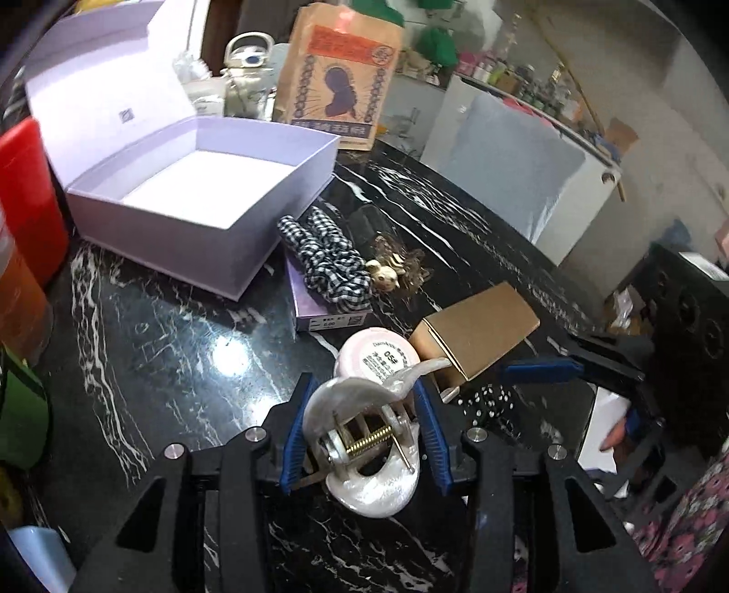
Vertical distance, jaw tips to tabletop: 3.2 cm
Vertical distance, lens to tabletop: 15.2 cm
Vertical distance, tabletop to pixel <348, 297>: 3.4 cm
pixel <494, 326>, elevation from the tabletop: 3.8 cm
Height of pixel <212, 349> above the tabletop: 0.0 cm
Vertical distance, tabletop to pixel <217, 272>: 2.3 cm
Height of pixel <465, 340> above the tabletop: 3.8 cm
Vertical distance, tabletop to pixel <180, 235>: 4.5 cm
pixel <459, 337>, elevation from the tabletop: 3.8 cm
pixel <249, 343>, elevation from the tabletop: 0.0 cm
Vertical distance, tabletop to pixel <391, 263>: 4.3 cm
